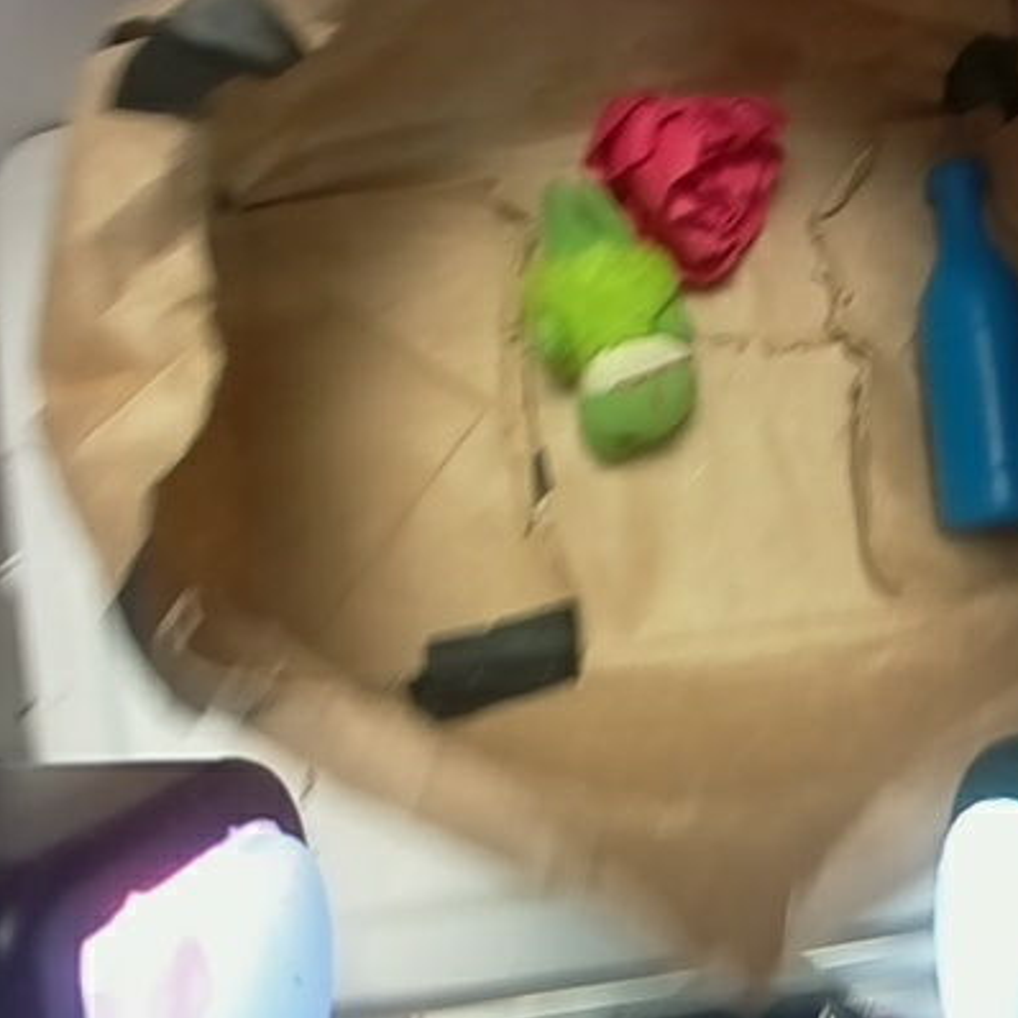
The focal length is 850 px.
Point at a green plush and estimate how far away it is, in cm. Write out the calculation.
Location: (610, 328)
Edge pixels: (545, 197), (673, 430)
Span in pixels = √((673 − 545)² + (430 − 197)²) = 266 px
Physical span ≈ 7.8 cm
Depth = focal length × physical span ÷ span in pixels = 850 × 7.8 ÷ 266 = 24.9 cm
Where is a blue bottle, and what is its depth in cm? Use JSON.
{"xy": [996, 479], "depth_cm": 23.1}
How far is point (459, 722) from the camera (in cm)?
25.6
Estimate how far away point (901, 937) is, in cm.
25.9
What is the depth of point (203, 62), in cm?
15.9
